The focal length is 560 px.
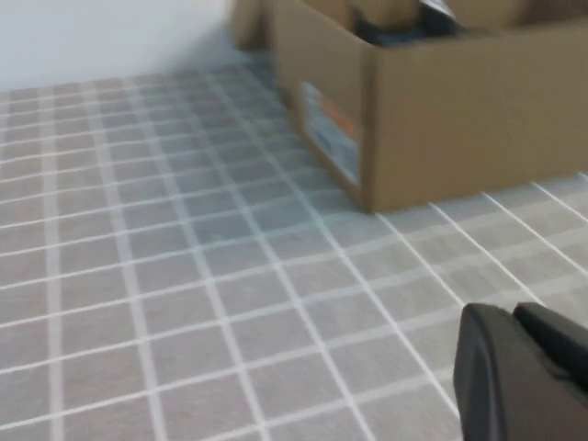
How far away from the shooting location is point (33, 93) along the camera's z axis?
0.673 m

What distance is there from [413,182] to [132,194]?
231mm

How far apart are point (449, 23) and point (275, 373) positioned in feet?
1.253

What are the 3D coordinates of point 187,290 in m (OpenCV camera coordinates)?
(-0.067, 0.038, 0.366)

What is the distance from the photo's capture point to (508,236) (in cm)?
40.7

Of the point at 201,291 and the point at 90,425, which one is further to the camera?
the point at 201,291

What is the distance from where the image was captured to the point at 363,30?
559mm

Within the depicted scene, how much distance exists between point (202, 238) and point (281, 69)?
0.206 m

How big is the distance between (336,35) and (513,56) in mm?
125

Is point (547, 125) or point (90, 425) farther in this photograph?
point (547, 125)

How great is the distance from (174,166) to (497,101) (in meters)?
0.278

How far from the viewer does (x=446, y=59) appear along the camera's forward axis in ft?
1.241

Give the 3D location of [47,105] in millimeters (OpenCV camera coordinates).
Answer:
(-276, -145, 639)

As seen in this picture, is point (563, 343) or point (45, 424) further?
point (45, 424)

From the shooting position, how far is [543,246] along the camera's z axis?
39.7 cm

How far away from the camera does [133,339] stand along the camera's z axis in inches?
13.03

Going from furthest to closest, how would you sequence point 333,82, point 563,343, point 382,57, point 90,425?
point 333,82
point 382,57
point 90,425
point 563,343

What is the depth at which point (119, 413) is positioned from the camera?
288mm

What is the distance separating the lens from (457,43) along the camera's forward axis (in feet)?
1.231

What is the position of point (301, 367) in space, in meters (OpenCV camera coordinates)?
(0.006, 0.075, 0.311)

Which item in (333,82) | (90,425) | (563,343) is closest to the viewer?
(563,343)

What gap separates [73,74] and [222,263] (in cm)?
43.2

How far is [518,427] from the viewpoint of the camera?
0.063 m
